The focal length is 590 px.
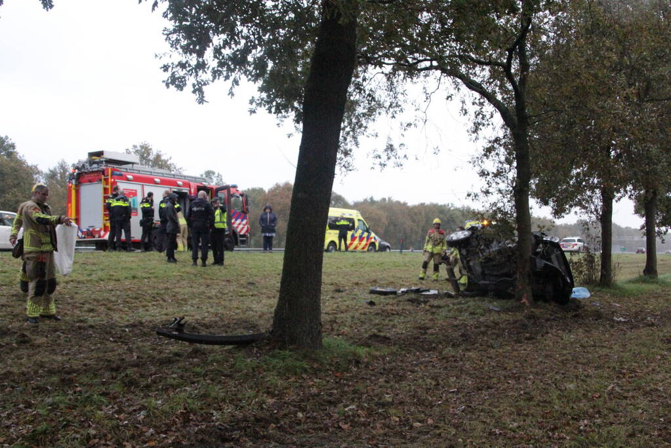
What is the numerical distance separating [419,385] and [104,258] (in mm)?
10719

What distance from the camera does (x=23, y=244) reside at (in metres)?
7.70

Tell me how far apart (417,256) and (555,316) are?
17.6 m

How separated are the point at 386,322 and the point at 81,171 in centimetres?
1501

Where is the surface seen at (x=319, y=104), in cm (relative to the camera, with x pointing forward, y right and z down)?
(666, -18, -135)

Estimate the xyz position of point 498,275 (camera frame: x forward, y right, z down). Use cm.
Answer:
(1195, 331, 105)

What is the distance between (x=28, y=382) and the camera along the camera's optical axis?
17.4ft

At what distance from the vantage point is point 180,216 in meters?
20.0

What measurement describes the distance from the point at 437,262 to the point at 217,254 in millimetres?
5931

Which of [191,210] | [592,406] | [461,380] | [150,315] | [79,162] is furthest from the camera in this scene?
[79,162]

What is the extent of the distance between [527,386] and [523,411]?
0.90 m

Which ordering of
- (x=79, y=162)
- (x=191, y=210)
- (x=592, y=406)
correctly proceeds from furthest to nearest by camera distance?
(x=79, y=162), (x=191, y=210), (x=592, y=406)

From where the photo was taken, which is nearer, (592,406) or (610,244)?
(592,406)

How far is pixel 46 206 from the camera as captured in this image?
7.98 m

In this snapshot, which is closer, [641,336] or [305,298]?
[305,298]

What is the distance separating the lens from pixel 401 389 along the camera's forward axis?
611cm

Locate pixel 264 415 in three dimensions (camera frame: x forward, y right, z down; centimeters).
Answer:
(511, -62, 166)

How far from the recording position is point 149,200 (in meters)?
18.5

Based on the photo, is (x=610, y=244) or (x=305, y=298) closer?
(x=305, y=298)

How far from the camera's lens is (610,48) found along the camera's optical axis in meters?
10.9

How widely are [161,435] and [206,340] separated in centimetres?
215

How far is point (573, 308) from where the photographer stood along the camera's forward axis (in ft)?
38.4

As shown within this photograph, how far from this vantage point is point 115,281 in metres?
11.7
